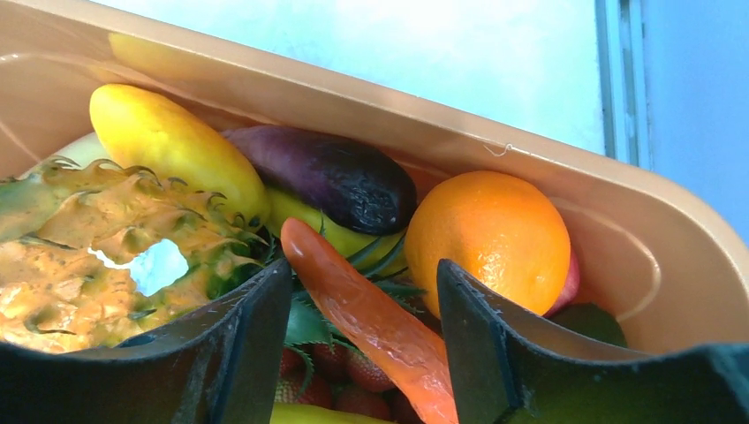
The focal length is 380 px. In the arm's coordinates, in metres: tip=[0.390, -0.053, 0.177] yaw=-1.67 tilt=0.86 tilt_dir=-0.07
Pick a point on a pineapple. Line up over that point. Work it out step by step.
Pineapple: at (106, 248)
Spot straight below the gripper: (368, 254)
Error right in the picture ~ -0.088 m
Error up in the picture ~ 0.008 m
Picture right, in the arm's axes = (cos(yaw), sin(yaw)) = (cos(-1.67), sin(-1.67)) = (-0.099, -0.995)
Picture up, in the arm's axes = (-sin(yaw), cos(yaw)) = (0.995, -0.099)
Move = error right * picture right + error up * picture up = -0.088 * (-0.099, -0.995) + 0.008 * (0.995, -0.099) = (0.017, 0.087) m
Goal = tip + move = (0.390, -0.053) + (0.017, 0.087) = (0.407, 0.034) m
Length of the move = sqrt(0.017**2 + 0.087**2) = 0.089 m
Already lined up (within 0.02 m)? 0.089 >= 0.02, so no
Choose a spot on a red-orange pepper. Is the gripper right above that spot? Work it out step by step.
Red-orange pepper: at (371, 319)
Spot straight below the gripper: (368, 254)
Error right in the picture ~ 0.003 m
Error up in the picture ~ -0.018 m
Picture right, in the arm's axes = (cos(yaw), sin(yaw)) = (cos(-1.67), sin(-1.67)) = (-0.099, -0.995)
Picture up, in the arm's axes = (-sin(yaw), cos(yaw)) = (0.995, -0.099)
Move = error right * picture right + error up * picture up = 0.003 * (-0.099, -0.995) + (-0.018) * (0.995, -0.099) = (-0.018, -0.001) m
Goal = tip + move = (0.390, -0.053) + (-0.018, -0.001) = (0.372, -0.054) m
Length of the move = sqrt((-0.018)**2 + (-0.001)**2) = 0.018 m
Lined up (within 0.02 m)? 0.018 < 0.02, so yes
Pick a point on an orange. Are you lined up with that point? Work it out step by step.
Orange: at (489, 230)
Spot straight below the gripper: (368, 254)
Error right in the picture ~ 0.049 m
Error up in the picture ~ 0.015 m
Picture right, in the arm's axes = (cos(yaw), sin(yaw)) = (cos(-1.67), sin(-1.67)) = (-0.099, -0.995)
Picture up, in the arm's axes = (-sin(yaw), cos(yaw)) = (0.995, -0.099)
Move = error right * picture right + error up * picture up = 0.049 * (-0.099, -0.995) + 0.015 * (0.995, -0.099) = (0.010, -0.050) m
Goal = tip + move = (0.390, -0.053) + (0.010, -0.050) = (0.400, -0.103) m
Length of the move = sqrt(0.010**2 + (-0.050)**2) = 0.051 m
Lined up (within 0.02 m)? 0.051 >= 0.02, so no
